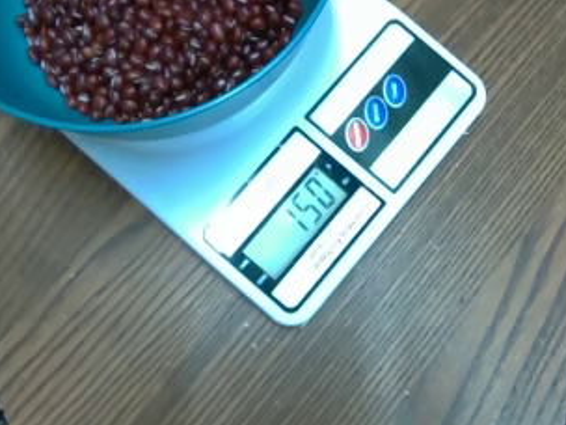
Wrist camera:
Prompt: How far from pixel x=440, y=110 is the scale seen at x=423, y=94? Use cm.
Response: Roughly 1.1 cm in a straight line.

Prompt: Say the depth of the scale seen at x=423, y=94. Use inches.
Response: The scale seen at x=423, y=94 sits about 11.3 in away.

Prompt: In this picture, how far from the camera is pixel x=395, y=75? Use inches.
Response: 11.4 in or so.

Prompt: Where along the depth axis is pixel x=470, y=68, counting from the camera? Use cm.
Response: Looks like 30.7 cm.

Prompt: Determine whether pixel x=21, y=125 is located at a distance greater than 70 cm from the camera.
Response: No.

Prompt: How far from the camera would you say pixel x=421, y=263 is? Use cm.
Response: 29.0 cm, roughly.

